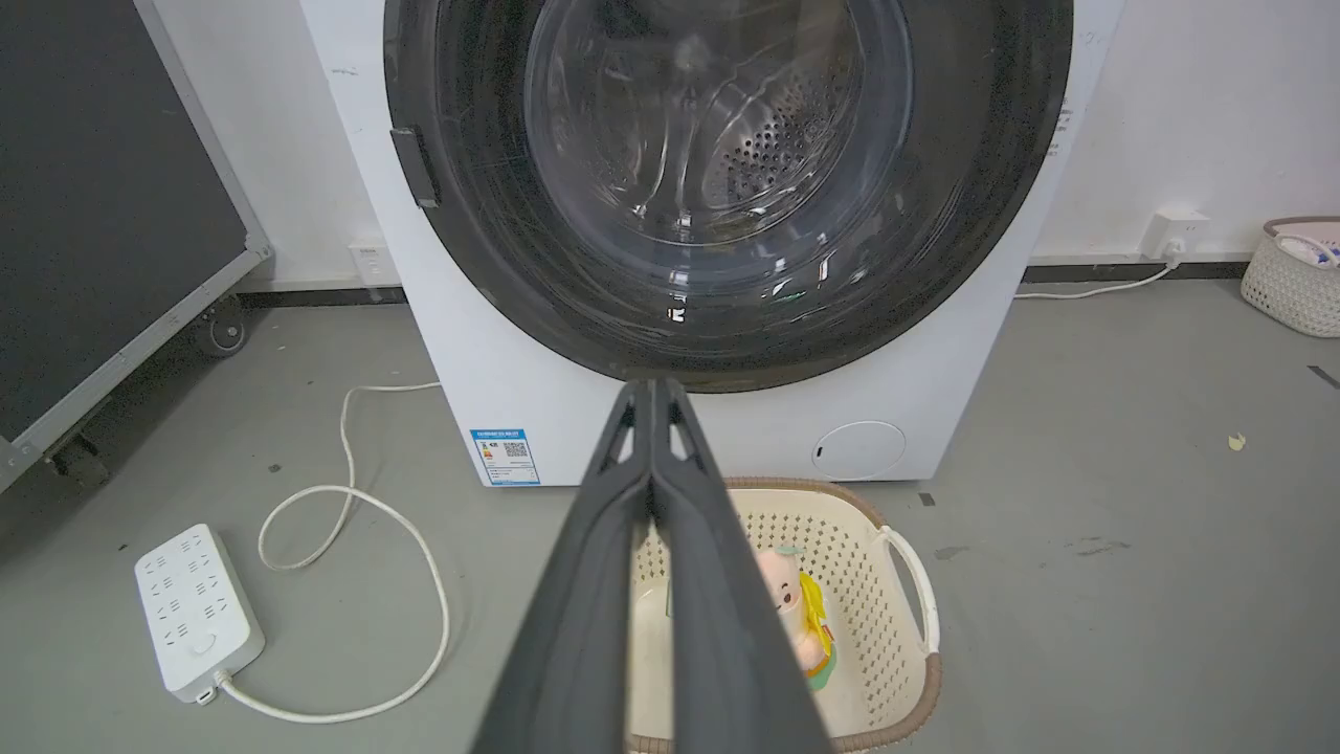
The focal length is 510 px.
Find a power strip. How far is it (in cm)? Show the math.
Location: (206, 635)
Endpoints: (151, 636), (244, 594)
Size in the image = √((244 − 151)² + (636 − 594)²) = 102 px
Physical size ≈ 10.8 cm
Distance = focal length × physical size / size in the image = 510 × 10.8 / 102 = 54.0 cm
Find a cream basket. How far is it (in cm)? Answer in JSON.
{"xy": [811, 516], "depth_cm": 54.1}
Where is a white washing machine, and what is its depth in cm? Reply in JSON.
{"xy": [709, 192], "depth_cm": 48.0}
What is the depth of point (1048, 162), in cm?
41.3
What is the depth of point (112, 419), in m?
0.906
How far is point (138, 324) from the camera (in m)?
0.806
